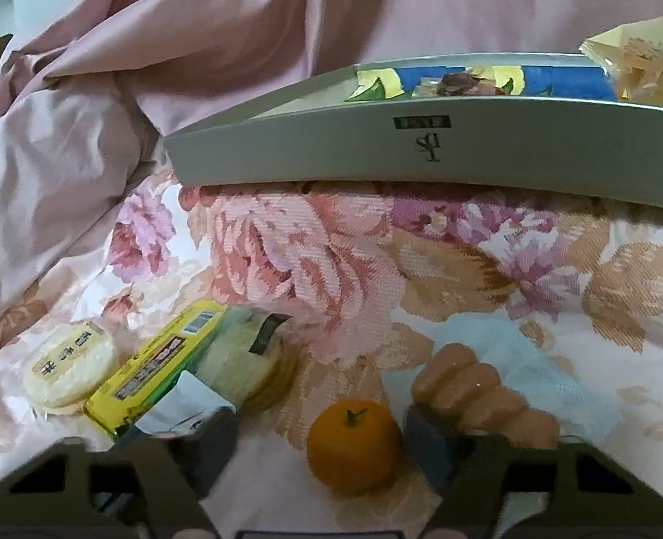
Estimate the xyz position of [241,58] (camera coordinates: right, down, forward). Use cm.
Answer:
(-9.6, -23.3, 42.2)

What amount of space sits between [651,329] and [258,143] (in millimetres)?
197

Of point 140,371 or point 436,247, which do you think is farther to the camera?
point 140,371

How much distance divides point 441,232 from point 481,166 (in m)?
0.039

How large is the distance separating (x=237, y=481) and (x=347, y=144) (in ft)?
0.494

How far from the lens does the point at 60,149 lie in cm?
35.7

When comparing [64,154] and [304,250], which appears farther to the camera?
[64,154]

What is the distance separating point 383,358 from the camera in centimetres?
19.2

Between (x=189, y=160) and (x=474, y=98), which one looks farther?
(x=189, y=160)

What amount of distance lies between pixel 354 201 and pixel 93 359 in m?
0.182

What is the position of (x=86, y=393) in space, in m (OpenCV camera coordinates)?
(-0.145, 0.071, 0.215)

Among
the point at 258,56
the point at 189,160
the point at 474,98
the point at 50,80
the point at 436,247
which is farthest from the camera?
the point at 258,56

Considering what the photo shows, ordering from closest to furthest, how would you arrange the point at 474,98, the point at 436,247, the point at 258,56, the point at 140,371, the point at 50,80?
1. the point at 474,98
2. the point at 436,247
3. the point at 140,371
4. the point at 50,80
5. the point at 258,56

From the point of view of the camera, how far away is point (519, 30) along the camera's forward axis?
36.8 cm

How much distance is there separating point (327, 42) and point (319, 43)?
0.015 m

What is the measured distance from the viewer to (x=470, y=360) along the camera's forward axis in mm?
152

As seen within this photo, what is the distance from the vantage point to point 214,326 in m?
0.227

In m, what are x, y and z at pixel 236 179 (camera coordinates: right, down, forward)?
(-0.054, -0.053, 0.239)

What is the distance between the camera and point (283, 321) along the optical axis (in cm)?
20.0

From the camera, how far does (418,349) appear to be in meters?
0.188

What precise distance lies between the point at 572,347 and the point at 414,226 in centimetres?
8.7

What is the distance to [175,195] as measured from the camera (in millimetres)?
311

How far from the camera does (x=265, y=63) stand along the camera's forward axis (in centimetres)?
43.6
